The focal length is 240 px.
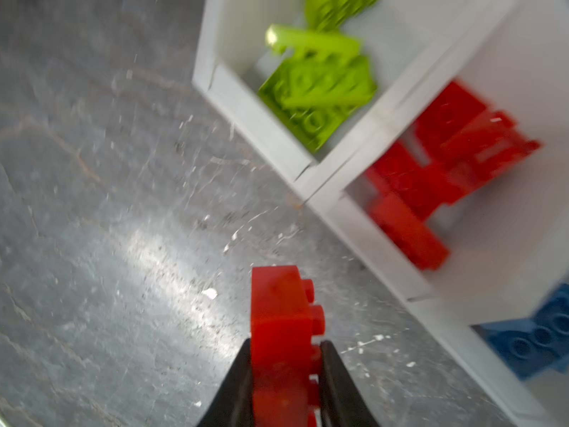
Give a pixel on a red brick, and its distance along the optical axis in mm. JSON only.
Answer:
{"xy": [280, 303], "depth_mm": 79}

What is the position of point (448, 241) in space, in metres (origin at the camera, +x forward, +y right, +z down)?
(0.201, 0.142, 0.023)

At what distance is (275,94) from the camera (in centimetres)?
18.1

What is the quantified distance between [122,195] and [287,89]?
0.526 feet

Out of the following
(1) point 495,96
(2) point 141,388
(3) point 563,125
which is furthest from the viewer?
(2) point 141,388

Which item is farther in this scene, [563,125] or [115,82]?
[115,82]

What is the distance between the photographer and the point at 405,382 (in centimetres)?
21.0

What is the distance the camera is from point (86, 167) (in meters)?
0.209

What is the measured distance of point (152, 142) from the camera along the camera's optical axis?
209mm

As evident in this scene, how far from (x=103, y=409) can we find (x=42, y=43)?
0.293 meters

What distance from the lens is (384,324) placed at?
0.688 ft

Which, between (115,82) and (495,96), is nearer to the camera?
(495,96)

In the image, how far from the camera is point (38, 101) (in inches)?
8.25

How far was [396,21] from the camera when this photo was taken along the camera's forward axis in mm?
203

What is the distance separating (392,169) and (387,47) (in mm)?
105

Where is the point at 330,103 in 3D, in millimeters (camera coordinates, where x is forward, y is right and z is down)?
(171, 33, -74)

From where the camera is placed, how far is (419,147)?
184 mm

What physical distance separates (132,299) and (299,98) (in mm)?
204
